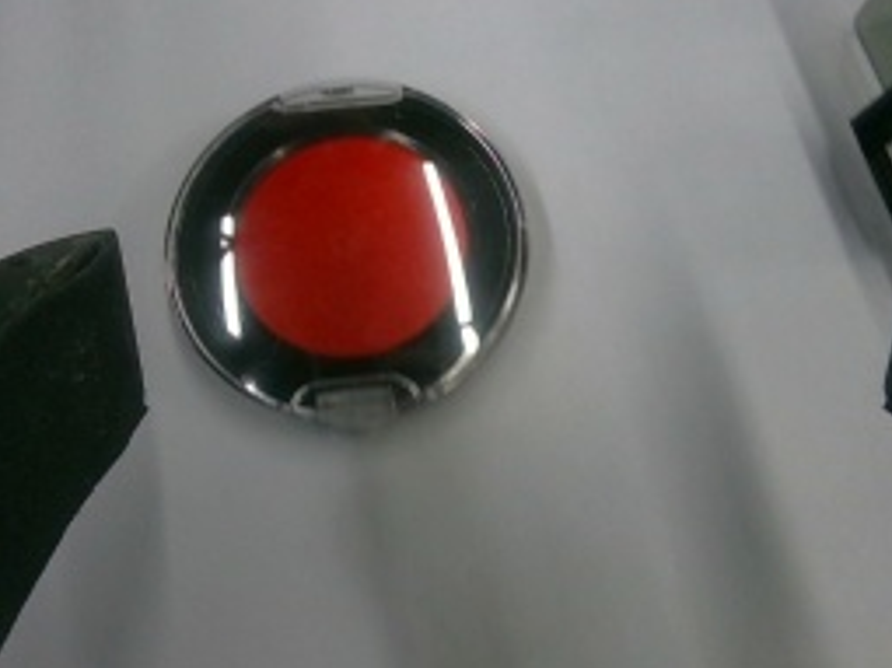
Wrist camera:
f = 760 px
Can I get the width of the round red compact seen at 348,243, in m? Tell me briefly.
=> Width-wise, the round red compact seen at 348,243 comes in at 0.059 m.
